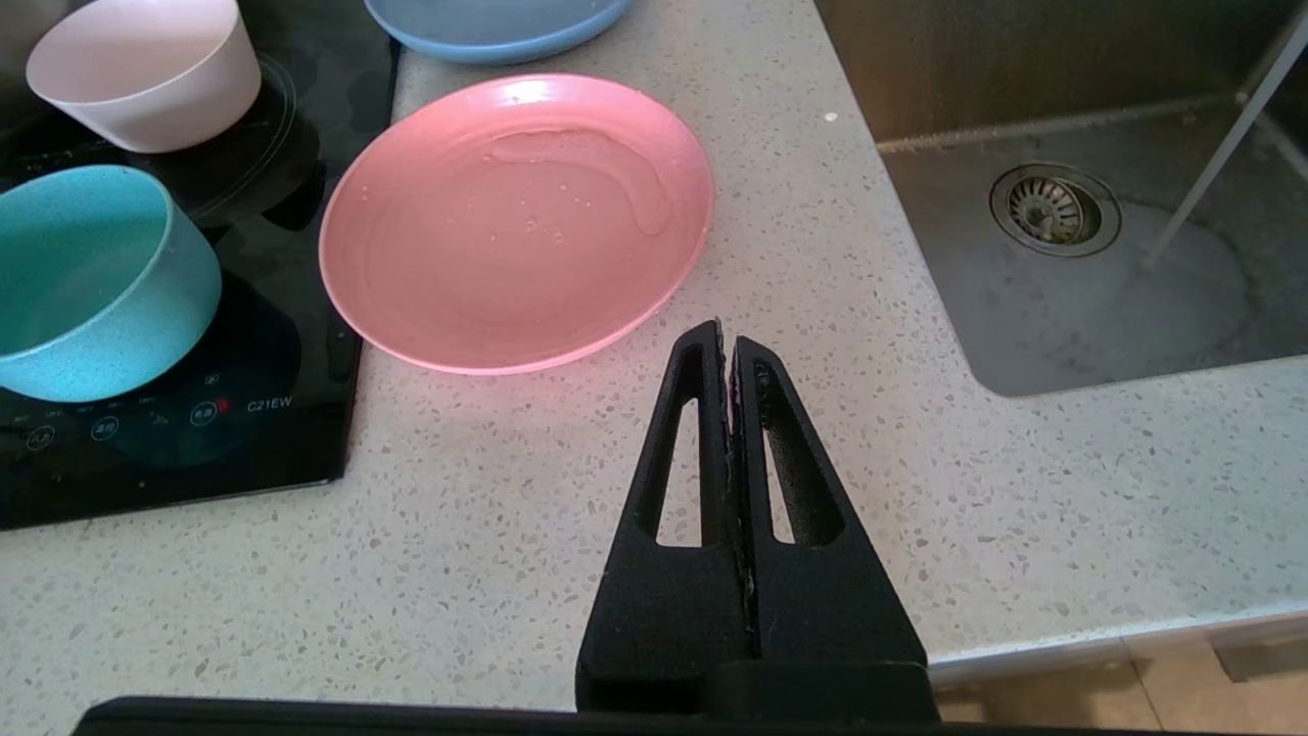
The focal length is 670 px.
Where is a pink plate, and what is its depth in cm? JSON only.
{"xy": [516, 220], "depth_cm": 37.0}
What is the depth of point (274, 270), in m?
0.364
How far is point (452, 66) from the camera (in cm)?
44.5
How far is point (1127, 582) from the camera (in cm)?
24.9
